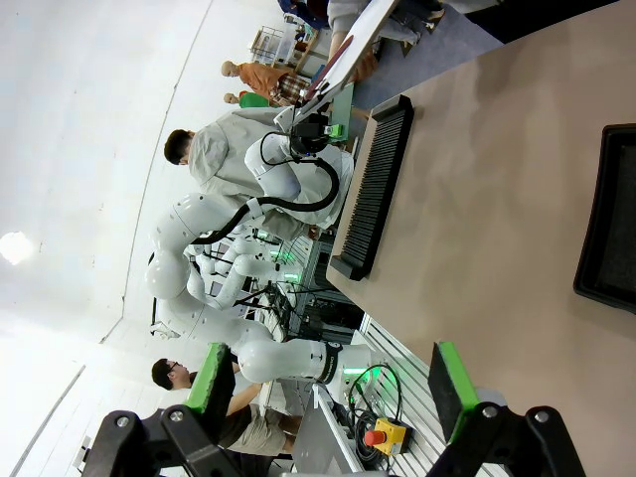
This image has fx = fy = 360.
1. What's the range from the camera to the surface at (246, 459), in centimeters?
Approx. 254.7 centimeters.
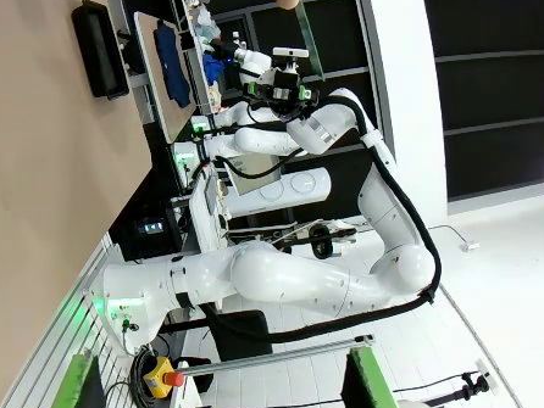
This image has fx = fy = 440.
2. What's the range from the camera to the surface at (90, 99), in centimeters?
Approx. 69.0 centimeters.
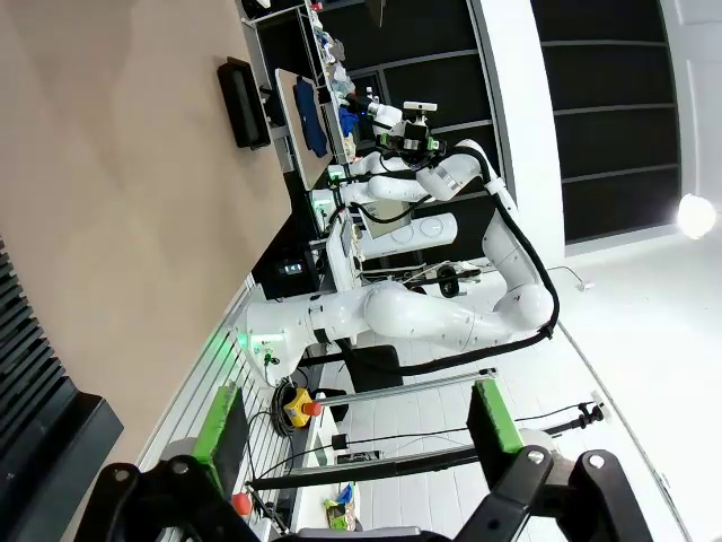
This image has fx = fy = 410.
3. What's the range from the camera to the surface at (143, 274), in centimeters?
Approx. 37.7 centimeters.
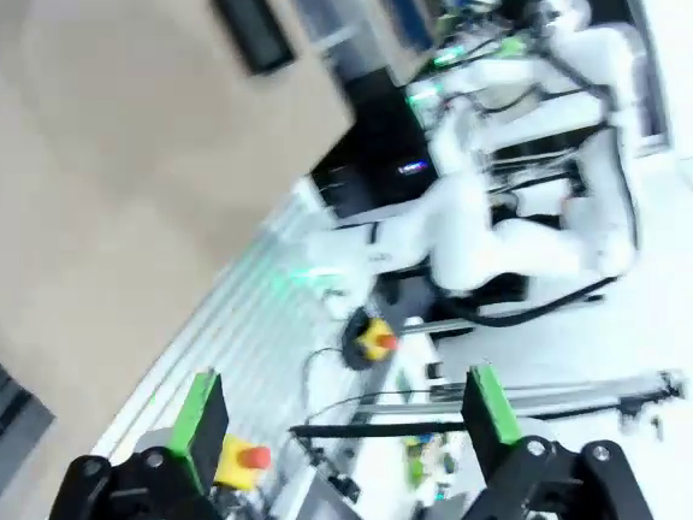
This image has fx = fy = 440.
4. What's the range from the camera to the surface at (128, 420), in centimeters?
Approx. 54.5 centimeters.
